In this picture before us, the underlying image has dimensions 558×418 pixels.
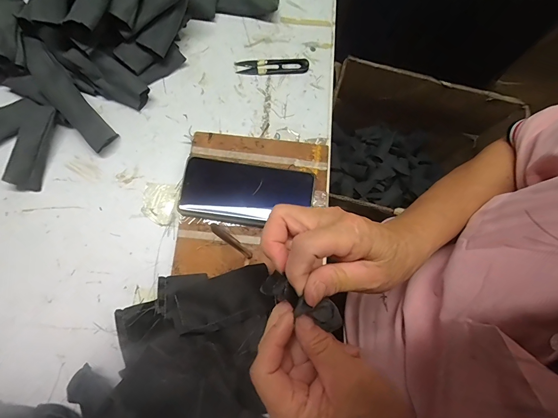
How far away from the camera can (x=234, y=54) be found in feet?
1.496

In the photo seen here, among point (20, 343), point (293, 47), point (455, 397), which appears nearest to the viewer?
point (455, 397)

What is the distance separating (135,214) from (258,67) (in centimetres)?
26.0

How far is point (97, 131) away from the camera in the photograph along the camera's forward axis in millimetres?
405

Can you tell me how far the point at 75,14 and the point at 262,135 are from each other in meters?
0.247

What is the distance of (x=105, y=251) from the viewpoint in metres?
0.391

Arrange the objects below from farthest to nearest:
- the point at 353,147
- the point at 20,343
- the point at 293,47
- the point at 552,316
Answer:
the point at 353,147 > the point at 293,47 > the point at 20,343 > the point at 552,316

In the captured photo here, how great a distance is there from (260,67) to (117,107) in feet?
0.660

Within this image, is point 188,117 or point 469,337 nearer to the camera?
point 469,337

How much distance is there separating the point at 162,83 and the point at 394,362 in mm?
442

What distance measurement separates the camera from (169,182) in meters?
0.412

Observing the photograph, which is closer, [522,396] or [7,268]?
[522,396]

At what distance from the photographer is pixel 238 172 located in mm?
404

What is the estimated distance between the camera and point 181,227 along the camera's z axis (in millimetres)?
389

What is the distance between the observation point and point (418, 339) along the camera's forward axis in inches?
11.80

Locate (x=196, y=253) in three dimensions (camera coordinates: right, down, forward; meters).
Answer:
(-0.098, 0.053, 0.383)

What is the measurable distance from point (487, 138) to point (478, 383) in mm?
835

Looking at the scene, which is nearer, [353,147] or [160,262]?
[160,262]

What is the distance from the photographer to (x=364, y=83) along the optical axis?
851 millimetres

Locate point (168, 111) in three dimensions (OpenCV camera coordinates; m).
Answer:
(-0.149, -0.131, 0.435)

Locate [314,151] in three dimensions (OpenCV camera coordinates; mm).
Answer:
(46, -75, 418)

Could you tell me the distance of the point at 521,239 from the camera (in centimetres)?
23.0

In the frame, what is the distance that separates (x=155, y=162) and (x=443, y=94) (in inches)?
27.22
